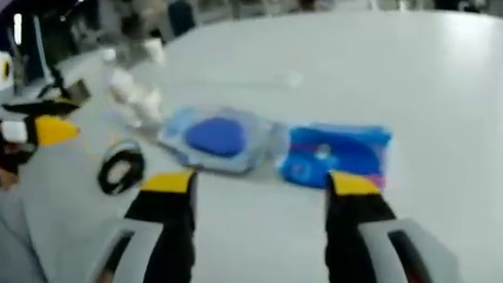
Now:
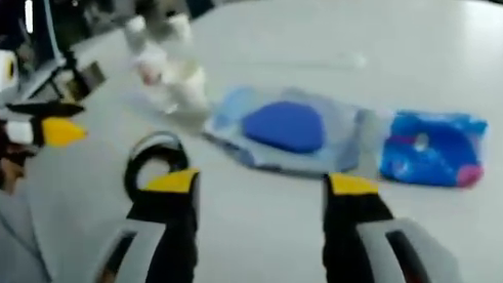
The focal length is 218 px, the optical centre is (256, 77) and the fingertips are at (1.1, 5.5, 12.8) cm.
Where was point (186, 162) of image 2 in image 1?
[143, 164]
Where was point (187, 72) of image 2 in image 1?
[147, 93]
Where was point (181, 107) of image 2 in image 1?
[143, 121]
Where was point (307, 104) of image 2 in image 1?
[235, 119]
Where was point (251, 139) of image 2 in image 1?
[190, 146]
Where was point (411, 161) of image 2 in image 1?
[312, 167]
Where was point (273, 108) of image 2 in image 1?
[209, 122]
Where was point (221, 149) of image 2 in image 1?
[170, 154]
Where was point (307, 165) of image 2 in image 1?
[225, 166]
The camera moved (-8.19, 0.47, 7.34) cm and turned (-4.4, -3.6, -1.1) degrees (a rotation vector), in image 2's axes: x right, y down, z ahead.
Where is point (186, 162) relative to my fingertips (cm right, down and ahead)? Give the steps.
Same point in image 1: (143, 164)
Lens distortion: too large to triangulate
Estimated depth ≈ 25.5 cm
Right of the camera ≈ -9.1 cm
Down from the camera ≈ 10.9 cm
From the fingertips = (right, down, depth) - fingertips = (-9.1, 10.9, 25.5) - (1.1, 5.5, 12.8) = (-10.2, 5.4, 12.7) cm
Between the fingers? no
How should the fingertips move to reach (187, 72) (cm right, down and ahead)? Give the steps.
Same point in image 1: (147, 93)
Lens distortion: too large to triangulate
Estimated depth ≈ 34.7 cm
Right of the camera ≈ -11.4 cm
Down from the camera ≈ -0.9 cm
From the fingertips = (right, down, depth) - fingertips = (-11.4, -0.9, 34.7) - (1.1, 5.5, 12.8) = (-12.5, -6.4, 21.9) cm
Between the fingers? no
